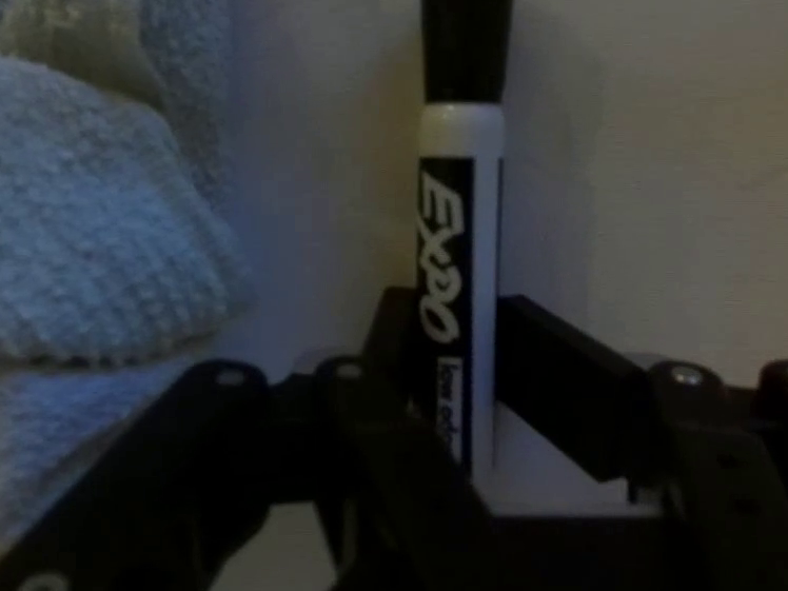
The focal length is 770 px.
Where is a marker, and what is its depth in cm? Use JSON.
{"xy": [468, 0], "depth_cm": 14.0}
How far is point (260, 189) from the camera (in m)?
0.169
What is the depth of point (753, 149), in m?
0.158
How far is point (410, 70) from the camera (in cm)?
16.4
